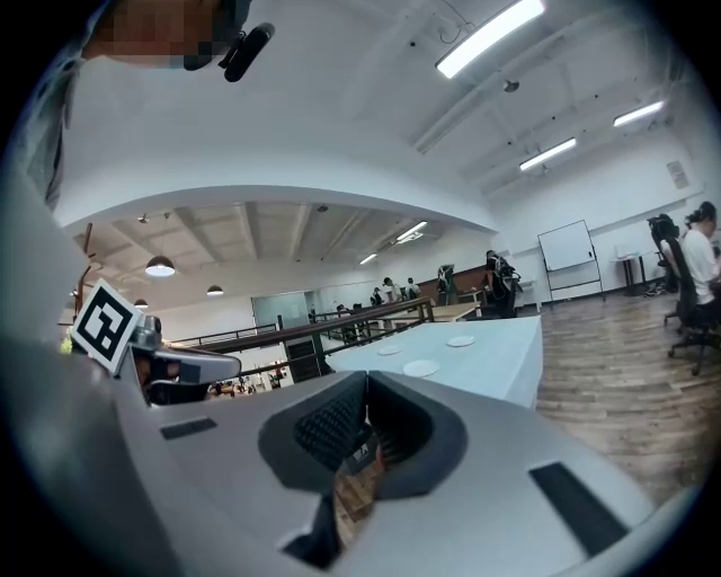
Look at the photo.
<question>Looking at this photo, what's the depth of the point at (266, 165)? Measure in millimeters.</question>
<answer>1145 mm.</answer>
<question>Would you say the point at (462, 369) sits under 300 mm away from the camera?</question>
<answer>No.</answer>
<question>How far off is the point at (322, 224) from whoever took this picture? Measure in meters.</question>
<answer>4.626 m.</answer>
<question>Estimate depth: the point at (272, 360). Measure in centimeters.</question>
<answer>456.0 cm.</answer>
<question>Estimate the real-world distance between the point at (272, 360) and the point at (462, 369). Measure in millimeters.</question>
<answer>5523 mm.</answer>
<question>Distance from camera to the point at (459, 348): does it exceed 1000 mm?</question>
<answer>No.</answer>
